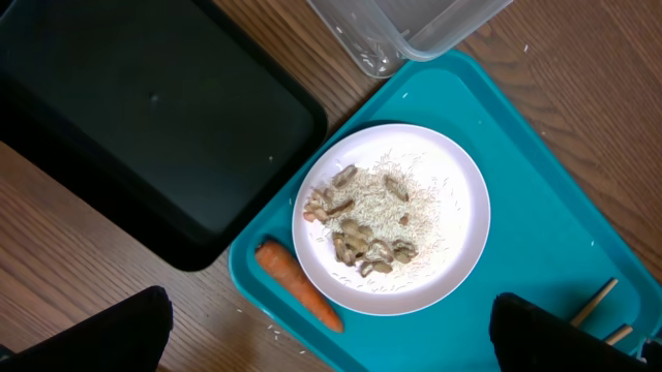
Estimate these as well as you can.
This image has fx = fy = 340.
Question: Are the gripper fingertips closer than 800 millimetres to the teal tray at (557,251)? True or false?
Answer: True

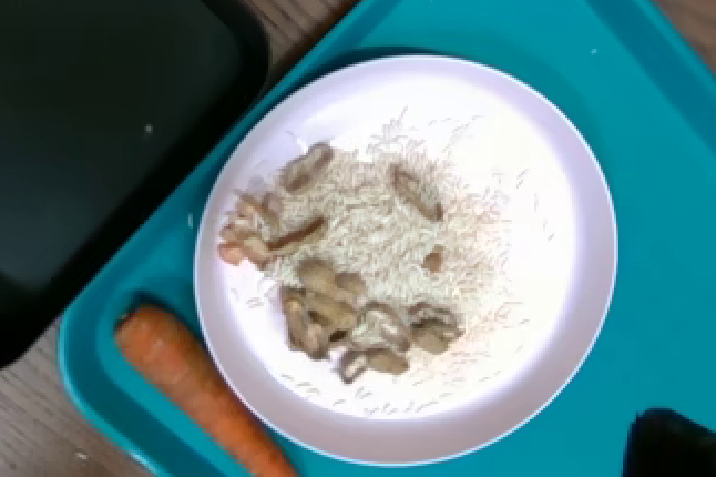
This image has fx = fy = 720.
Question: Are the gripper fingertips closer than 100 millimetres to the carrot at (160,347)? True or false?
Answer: False

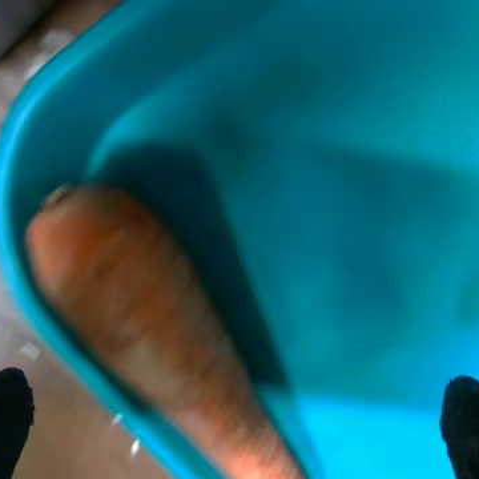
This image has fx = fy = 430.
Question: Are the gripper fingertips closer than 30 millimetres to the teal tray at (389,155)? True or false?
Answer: False

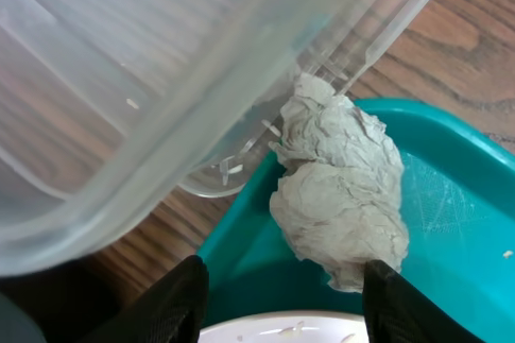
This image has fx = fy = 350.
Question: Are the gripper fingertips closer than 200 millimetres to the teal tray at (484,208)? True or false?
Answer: True

